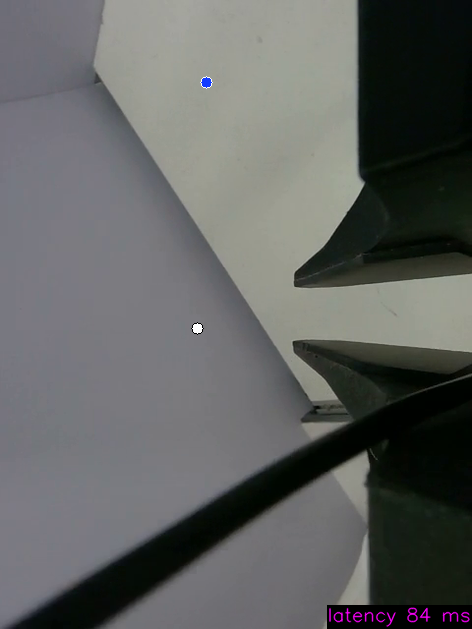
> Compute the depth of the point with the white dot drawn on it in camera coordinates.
674 millimetres
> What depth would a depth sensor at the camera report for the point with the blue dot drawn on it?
489 millimetres
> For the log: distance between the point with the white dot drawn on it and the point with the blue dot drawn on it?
374 millimetres
